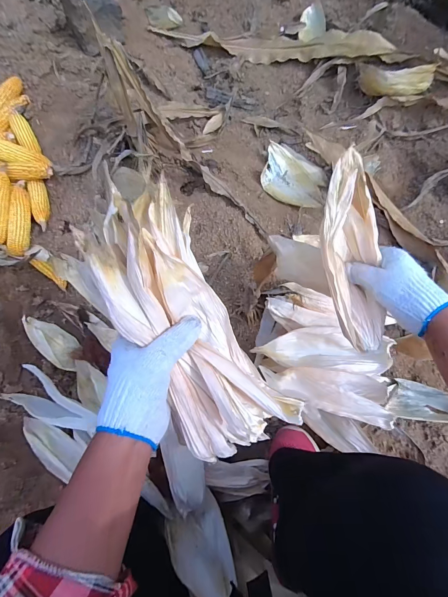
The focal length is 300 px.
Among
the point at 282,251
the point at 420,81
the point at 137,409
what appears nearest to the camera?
the point at 137,409

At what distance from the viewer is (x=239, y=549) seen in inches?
22.61

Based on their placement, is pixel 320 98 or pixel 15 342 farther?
pixel 320 98

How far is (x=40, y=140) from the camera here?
2.894ft

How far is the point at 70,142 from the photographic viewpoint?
2.697 feet

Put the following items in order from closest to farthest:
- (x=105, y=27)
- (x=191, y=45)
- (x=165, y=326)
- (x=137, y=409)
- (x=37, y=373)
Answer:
(x=137, y=409) < (x=165, y=326) < (x=37, y=373) < (x=105, y=27) < (x=191, y=45)

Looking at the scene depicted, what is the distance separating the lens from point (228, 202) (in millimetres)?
748

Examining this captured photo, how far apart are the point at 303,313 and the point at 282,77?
0.773 metres

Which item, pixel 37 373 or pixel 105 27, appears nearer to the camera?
pixel 37 373

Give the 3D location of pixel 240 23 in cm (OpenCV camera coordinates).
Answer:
(5.2, -88.8, 98.2)

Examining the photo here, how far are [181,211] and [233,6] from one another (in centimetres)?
79.5

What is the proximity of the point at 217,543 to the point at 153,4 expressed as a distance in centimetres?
154.3

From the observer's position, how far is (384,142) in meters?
0.815

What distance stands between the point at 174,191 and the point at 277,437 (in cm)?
60.2

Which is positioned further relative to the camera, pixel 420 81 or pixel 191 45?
pixel 191 45

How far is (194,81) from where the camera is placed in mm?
957

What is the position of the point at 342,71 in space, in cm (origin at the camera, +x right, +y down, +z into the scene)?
(33.1, -63.5, 85.4)

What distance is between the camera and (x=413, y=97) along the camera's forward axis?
78.5 centimetres

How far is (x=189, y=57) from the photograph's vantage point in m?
1.002

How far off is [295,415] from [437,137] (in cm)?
87.9

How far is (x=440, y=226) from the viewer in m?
0.754

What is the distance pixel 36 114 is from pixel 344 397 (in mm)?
1102

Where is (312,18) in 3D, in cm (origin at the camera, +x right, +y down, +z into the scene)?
(26.0, -82.1, 89.5)
